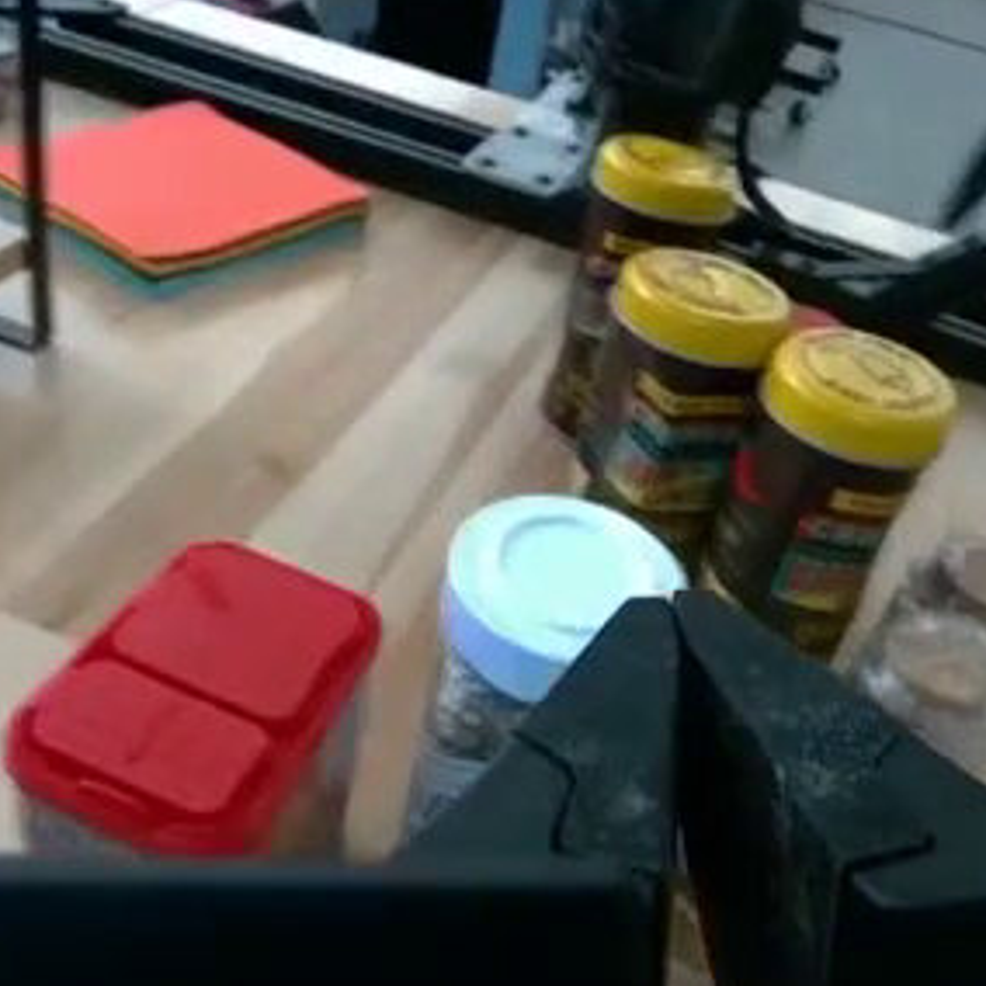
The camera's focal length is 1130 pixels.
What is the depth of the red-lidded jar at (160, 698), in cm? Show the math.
Actual size: about 5.6 cm
Edge pixels: (37, 694), (356, 705)
Size in the image = sqrt((356 - 37)^2 + (705 - 694)^2) = 319 px
Depth = focal length * actual size / size in the image = 1130 * 5.6 / 319 = 19.8 cm
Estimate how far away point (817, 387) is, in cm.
28.4
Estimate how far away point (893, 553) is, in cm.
41.5
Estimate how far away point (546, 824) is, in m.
0.062
